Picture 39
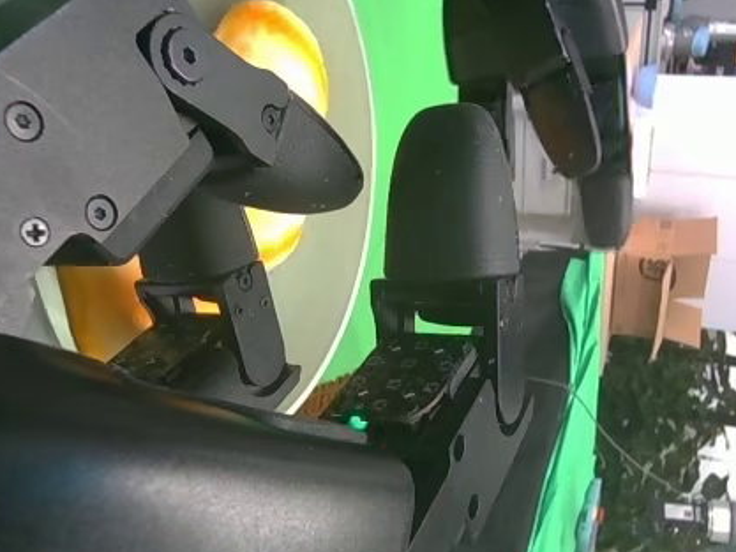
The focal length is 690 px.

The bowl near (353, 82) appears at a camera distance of 323 mm.
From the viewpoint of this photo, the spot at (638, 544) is 3935 mm away.
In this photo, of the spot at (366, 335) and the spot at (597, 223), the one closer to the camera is the spot at (597, 223).
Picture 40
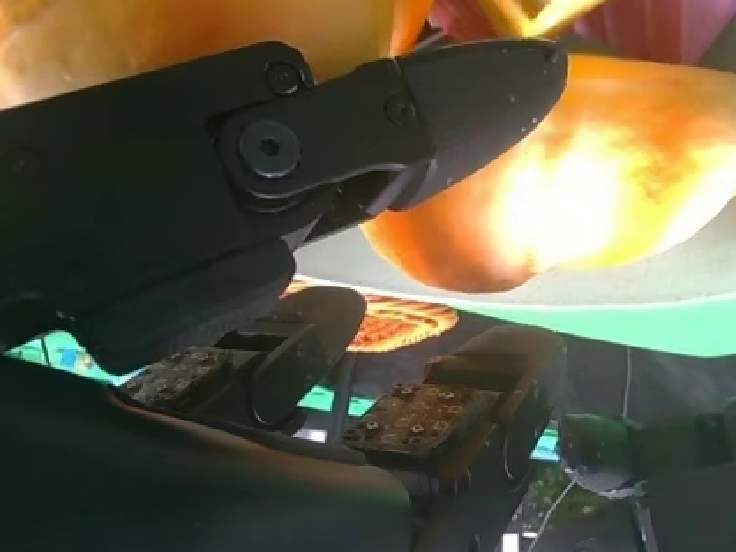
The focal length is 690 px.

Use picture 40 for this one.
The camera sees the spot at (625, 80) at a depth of 129 mm.
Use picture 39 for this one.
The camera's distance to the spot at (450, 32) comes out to 327 mm.
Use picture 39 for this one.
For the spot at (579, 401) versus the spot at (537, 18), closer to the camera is the spot at (537, 18).
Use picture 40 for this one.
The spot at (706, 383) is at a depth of 1037 mm.
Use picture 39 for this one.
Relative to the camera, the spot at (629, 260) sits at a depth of 2205 mm.
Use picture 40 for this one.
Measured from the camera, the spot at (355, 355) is 906 mm away.
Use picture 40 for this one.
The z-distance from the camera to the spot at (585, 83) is 129 mm.
